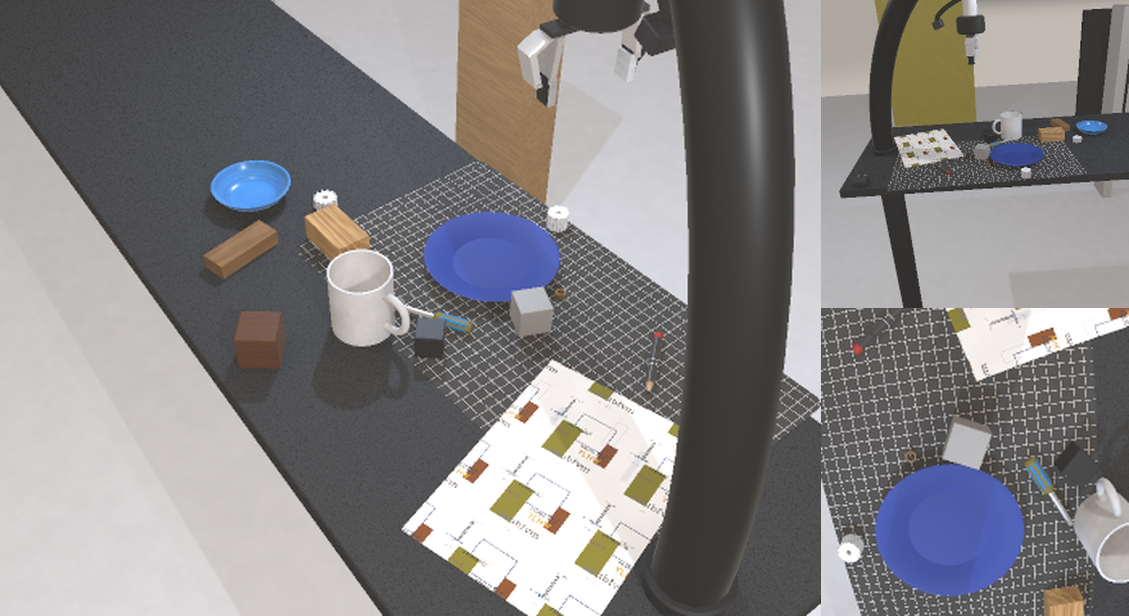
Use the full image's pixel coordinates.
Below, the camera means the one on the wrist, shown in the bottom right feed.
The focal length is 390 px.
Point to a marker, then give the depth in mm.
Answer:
[883,322], 386 mm

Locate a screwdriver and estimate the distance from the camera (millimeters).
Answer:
[1044,483], 448 millimeters

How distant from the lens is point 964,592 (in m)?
0.48

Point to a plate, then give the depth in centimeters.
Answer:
[949,530], 47.1 centimeters

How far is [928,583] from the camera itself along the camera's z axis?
0.48m

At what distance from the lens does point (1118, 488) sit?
47.5 centimetres

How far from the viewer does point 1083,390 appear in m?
0.43

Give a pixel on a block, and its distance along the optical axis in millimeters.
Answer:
(966, 443), 401 millimeters

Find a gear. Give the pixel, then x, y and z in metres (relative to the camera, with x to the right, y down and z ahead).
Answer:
[851, 548], at (-0.152, 0.106, 0.449)

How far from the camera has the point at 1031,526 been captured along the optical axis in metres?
0.48

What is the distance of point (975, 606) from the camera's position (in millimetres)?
515

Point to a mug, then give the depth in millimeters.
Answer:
(1124, 544), 469 millimeters
